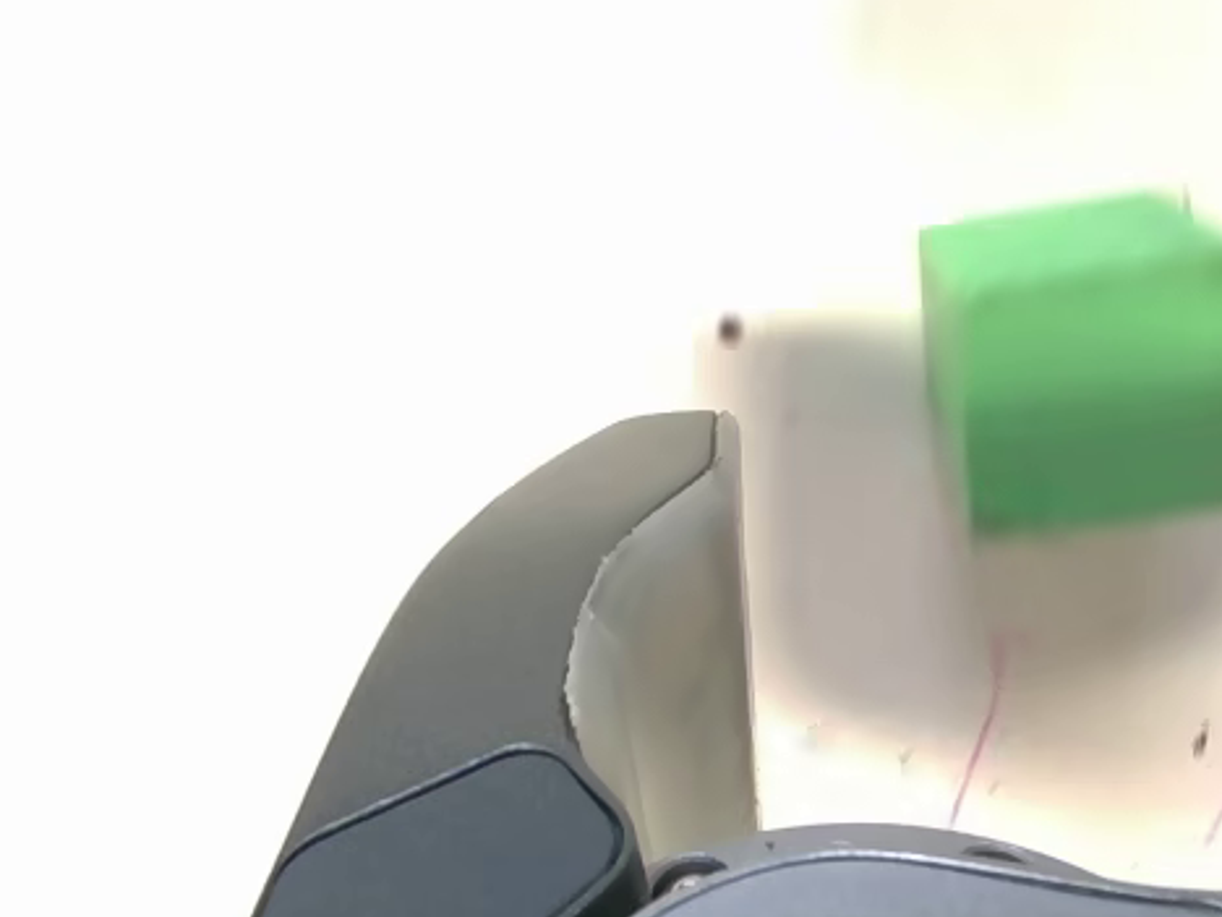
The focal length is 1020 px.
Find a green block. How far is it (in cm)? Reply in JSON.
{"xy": [1084, 322], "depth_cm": 14.5}
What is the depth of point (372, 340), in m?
0.191
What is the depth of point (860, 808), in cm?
24.2
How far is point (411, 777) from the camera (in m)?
0.073
